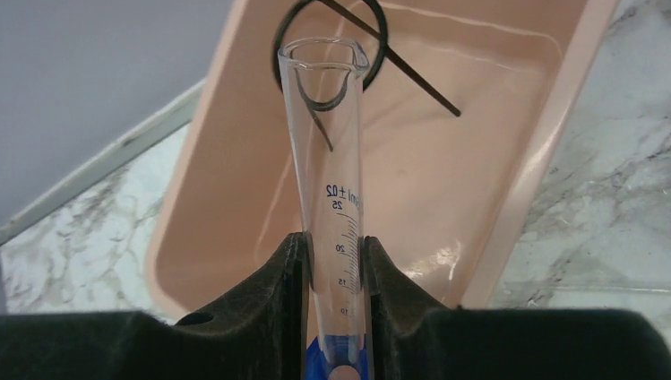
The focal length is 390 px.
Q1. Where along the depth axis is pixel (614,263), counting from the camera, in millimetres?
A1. 272 mm

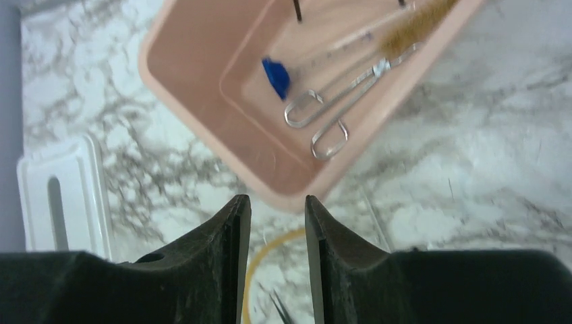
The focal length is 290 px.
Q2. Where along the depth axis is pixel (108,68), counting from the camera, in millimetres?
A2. 485 mm

